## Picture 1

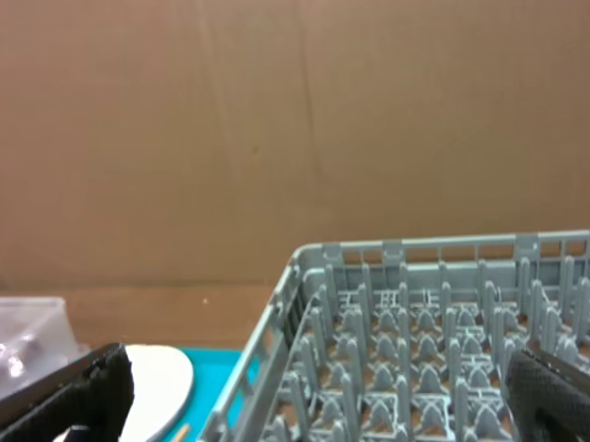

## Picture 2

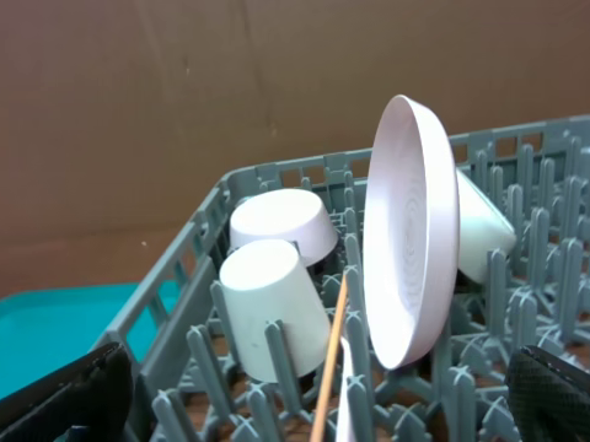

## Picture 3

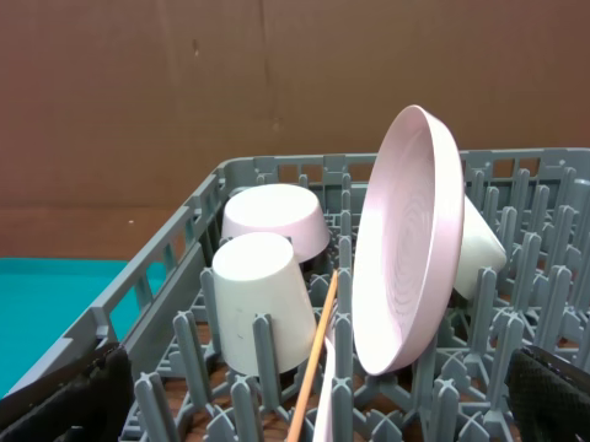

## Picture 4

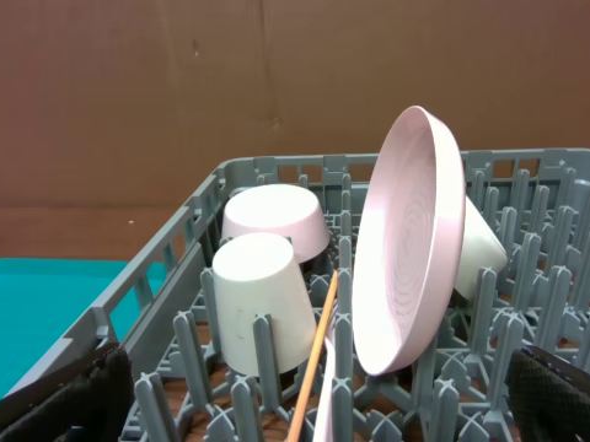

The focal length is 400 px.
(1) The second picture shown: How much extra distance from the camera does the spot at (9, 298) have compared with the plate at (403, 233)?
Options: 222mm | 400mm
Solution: 222mm
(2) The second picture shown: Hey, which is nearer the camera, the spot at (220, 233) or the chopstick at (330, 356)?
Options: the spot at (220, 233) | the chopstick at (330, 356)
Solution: the chopstick at (330, 356)
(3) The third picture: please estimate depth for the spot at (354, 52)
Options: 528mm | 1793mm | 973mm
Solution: 528mm
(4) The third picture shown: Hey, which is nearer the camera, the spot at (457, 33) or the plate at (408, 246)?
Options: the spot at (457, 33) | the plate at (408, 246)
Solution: the plate at (408, 246)
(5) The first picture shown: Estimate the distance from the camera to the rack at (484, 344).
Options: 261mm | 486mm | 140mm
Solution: 486mm
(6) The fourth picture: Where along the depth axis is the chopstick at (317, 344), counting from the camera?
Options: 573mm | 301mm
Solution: 301mm
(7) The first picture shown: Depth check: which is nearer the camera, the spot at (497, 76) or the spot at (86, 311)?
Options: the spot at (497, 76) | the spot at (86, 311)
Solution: the spot at (497, 76)
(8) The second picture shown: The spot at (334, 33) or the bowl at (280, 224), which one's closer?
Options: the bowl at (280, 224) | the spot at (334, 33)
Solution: the bowl at (280, 224)
